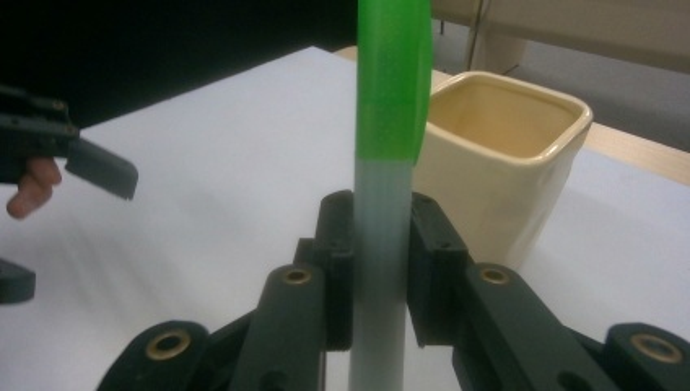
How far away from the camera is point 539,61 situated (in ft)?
6.75

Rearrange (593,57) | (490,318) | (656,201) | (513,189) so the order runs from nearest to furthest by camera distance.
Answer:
(490,318)
(513,189)
(656,201)
(593,57)

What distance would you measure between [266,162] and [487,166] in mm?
238

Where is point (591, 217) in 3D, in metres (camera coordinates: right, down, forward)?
(0.198, 0.018, 0.282)

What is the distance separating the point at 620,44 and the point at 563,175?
147.2 cm

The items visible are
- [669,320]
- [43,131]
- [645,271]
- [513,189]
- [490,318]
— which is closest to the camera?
[490,318]

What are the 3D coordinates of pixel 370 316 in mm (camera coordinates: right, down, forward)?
(6, 30, 86)

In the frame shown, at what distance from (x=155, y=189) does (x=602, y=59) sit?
2.51m

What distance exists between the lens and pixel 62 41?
2.248 feet

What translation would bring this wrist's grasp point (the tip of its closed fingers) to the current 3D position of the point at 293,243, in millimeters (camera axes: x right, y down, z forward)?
(-48, 31, 163)

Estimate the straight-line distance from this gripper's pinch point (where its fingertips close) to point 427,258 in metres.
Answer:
0.04

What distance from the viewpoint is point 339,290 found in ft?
0.25

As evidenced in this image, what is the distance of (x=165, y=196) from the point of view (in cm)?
32.3

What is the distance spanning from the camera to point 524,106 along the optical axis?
22.0cm

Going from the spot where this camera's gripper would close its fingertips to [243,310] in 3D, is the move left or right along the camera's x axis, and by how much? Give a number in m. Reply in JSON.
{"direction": "left", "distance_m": 0.076}

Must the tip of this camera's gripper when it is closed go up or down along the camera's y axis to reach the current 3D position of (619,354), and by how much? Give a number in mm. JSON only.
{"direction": "down", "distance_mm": 18}

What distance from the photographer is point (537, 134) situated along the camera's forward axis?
0.724 ft

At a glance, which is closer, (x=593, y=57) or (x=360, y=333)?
(x=360, y=333)

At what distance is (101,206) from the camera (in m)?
0.32

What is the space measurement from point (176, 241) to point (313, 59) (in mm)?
368

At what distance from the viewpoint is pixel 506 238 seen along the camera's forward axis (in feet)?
0.64

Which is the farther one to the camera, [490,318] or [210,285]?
[210,285]

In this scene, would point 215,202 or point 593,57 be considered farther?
point 593,57

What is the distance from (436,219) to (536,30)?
1.65m

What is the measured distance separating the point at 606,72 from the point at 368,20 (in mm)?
2417

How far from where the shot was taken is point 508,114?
0.754ft

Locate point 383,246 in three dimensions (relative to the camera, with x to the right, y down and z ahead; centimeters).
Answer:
(0.9, 1.2, 8.3)
